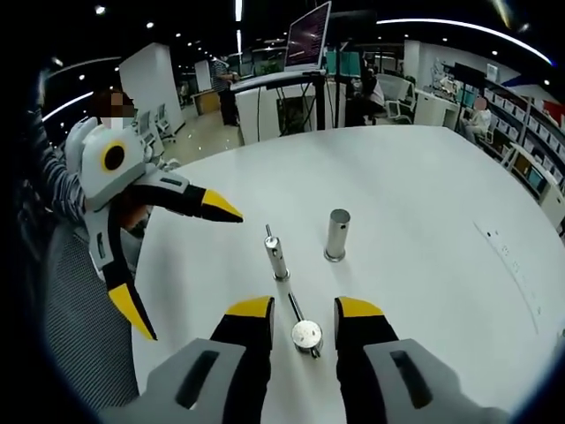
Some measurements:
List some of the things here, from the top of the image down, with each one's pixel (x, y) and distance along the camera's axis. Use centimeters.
- computer monitor: [350, 63]; 115.4 cm
- white office chair: [399, 93]; 172.0 cm
- white desk: [259, 114]; 168.6 cm
- white office chair: [161, 123]; 248.9 cm
- silver metal cylinder: [340, 219]; 17.2 cm
- silver metal cylinder: [272, 244]; 15.8 cm
- metal pin: [298, 314]; 17.1 cm
- silver metal cylinder: [306, 336]; 10.2 cm

